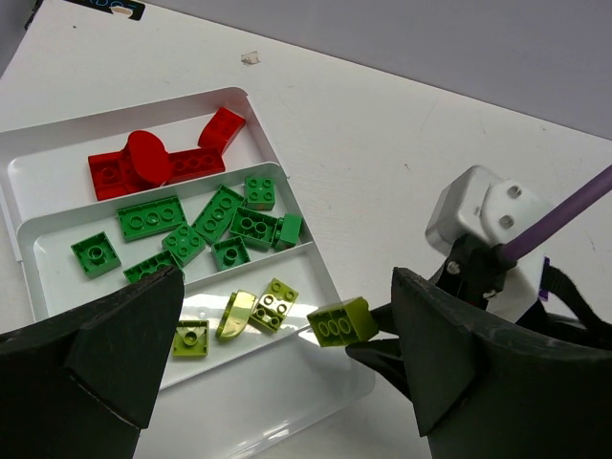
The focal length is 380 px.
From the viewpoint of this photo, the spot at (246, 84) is 50.6 cm away.
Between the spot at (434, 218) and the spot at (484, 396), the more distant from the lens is the spot at (434, 218).
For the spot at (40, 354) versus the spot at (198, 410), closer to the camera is the spot at (40, 354).
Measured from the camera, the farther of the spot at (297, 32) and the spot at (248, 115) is the spot at (297, 32).
